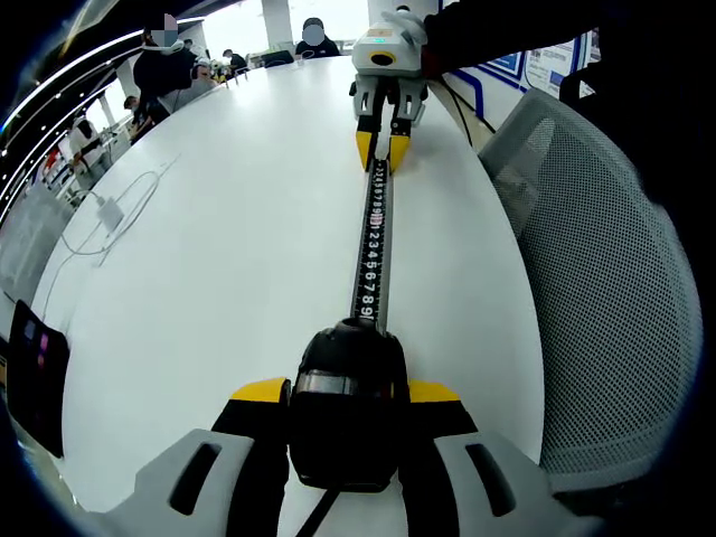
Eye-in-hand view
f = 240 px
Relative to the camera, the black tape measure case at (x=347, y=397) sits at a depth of 8 centimetres.
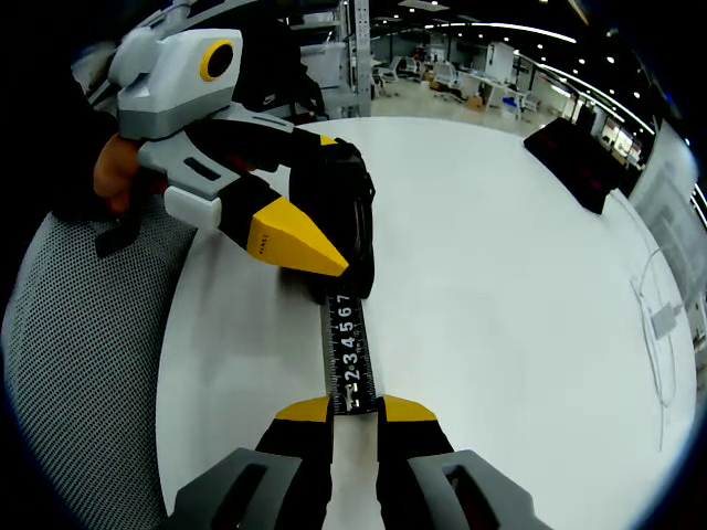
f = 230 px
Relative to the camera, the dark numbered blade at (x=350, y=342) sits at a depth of 13 centimetres.
